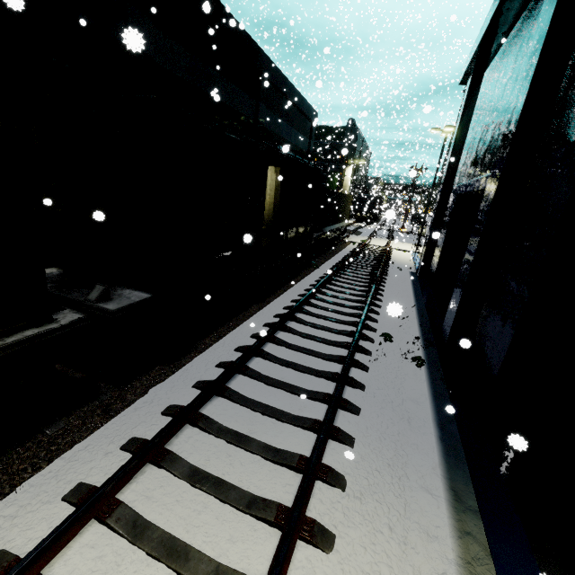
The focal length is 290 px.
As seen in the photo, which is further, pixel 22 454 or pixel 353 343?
pixel 353 343

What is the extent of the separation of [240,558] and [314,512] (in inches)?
38.0

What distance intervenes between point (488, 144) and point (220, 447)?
12049 mm

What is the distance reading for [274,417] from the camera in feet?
16.0

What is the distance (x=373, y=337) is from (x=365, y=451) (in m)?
4.16

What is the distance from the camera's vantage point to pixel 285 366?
637cm

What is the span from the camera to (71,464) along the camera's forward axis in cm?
382

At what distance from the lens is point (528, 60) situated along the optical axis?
6.05 metres

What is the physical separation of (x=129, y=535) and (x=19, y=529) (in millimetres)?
1169

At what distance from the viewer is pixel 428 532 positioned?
3.56m

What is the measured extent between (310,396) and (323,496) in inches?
73.2

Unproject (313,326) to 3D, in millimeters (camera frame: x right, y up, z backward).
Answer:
(751, -1147, -8438)

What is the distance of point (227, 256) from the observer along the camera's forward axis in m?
7.73

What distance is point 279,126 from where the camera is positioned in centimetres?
2052

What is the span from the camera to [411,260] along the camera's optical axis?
22.0 metres

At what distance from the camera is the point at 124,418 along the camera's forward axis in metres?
4.65

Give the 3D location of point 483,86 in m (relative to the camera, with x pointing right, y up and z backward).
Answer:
(8.74, 8.94, -12.80)

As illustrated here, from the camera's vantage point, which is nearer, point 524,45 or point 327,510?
point 327,510

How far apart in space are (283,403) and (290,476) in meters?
1.43

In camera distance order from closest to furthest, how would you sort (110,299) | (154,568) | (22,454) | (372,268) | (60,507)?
1. (154,568)
2. (60,507)
3. (22,454)
4. (110,299)
5. (372,268)

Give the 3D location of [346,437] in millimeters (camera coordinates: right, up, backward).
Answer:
(939, -2400, -4586)

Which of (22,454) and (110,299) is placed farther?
(110,299)

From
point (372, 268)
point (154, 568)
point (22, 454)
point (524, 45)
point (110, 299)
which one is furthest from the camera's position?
point (372, 268)
